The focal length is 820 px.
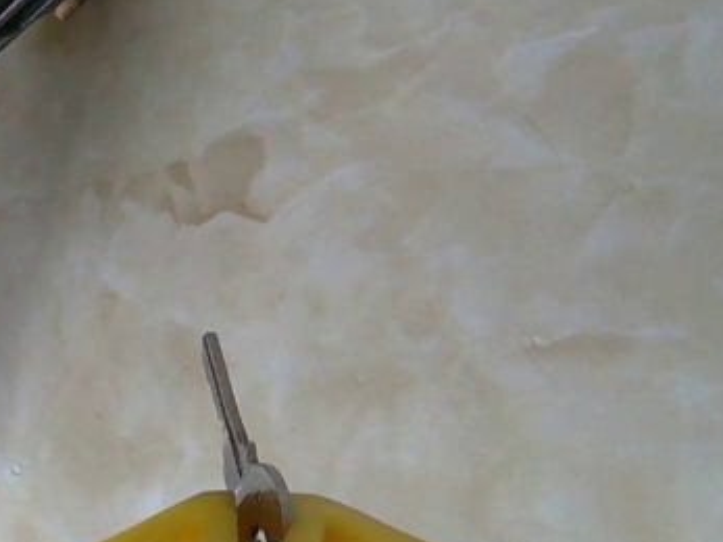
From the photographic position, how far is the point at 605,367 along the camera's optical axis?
0.553 feet

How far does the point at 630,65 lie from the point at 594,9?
0.015 meters

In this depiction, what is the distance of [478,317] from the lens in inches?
7.26

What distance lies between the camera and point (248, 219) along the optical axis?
0.741 feet

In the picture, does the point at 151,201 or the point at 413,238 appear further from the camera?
the point at 151,201

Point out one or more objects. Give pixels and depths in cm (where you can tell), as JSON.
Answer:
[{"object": "key", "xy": [228, 401]}, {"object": "pale marbled table", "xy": [576, 140], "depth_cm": 17.7}]

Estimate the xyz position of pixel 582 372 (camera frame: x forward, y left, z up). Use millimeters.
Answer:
(171, -43, -20)

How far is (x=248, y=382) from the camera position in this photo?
0.720ft

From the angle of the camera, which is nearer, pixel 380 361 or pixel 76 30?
pixel 380 361

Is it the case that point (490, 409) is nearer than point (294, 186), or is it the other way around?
point (490, 409)

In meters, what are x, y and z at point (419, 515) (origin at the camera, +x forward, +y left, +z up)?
(0.187, -0.012, -0.054)

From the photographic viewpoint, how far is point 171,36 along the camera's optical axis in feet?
0.831

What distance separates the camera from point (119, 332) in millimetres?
251

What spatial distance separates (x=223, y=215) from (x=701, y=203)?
12.4cm

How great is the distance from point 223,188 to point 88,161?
6.8cm

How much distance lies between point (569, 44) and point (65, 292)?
181mm

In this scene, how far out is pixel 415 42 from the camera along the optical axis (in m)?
0.201

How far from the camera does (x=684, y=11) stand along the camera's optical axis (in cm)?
16.7
